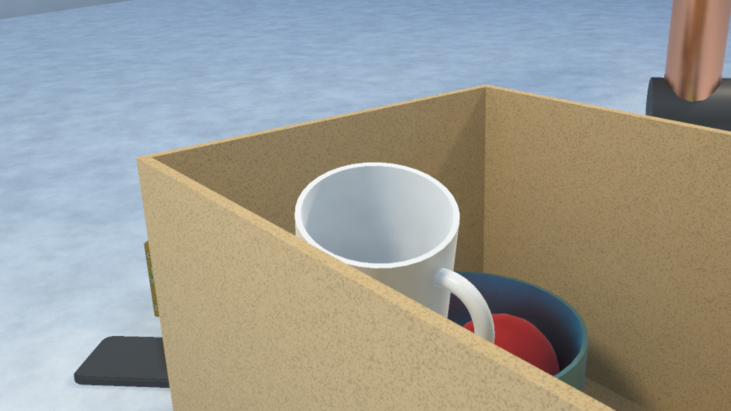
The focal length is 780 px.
the point at (309, 68) z-depth = 199.6 centimeters
the point at (265, 229) depth = 36.1 centimeters
Euclidean distance the point at (265, 229) to the point at (309, 68) = 167.7 centimeters
camera depth of the point at (603, 364) = 60.5 centimeters
depth order the point at (57, 337) vs the point at (333, 310) - farther = The point at (57, 337)
the point at (18, 241) distance from viewpoint = 95.5 centimeters
range to the point at (460, 244) = 66.9 centimeters
